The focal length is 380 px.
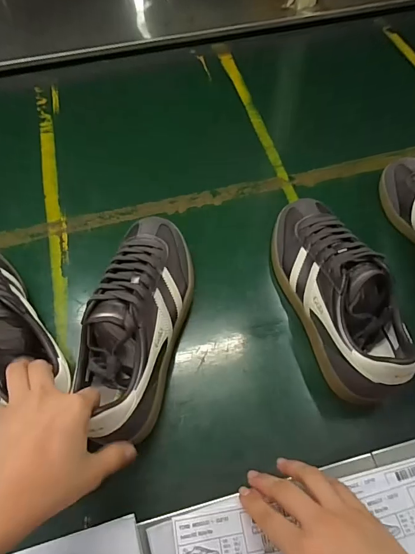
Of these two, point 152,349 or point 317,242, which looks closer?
point 152,349

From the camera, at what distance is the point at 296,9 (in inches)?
31.43

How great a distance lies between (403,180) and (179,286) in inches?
13.62

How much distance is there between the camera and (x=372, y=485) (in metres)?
0.349

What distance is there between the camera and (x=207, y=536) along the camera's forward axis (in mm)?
306

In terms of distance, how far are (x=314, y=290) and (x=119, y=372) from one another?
0.762 feet

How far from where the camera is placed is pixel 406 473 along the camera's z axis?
359 millimetres

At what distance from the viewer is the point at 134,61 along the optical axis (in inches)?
30.89

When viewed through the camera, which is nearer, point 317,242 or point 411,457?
point 411,457

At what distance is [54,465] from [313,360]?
0.300m

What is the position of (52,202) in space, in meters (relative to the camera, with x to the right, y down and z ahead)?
(-0.233, -0.111, 0.566)

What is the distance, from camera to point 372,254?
409 mm

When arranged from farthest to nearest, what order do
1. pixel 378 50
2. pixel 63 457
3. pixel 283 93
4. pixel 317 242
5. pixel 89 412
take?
pixel 283 93
pixel 378 50
pixel 317 242
pixel 89 412
pixel 63 457

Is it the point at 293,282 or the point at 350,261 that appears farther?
the point at 293,282

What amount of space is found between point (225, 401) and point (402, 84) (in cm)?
65.4

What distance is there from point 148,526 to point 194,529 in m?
0.047

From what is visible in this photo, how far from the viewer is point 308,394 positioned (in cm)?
42.6

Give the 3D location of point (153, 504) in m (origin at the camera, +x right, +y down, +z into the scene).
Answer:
(-0.054, 0.224, 0.363)

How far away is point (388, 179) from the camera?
1.827ft

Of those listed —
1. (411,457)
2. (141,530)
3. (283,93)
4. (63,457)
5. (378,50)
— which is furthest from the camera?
(283,93)

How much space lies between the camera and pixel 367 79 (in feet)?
2.407

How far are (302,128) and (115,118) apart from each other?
1.345 feet

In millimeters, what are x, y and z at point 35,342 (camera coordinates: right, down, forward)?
(-173, 66, 372)
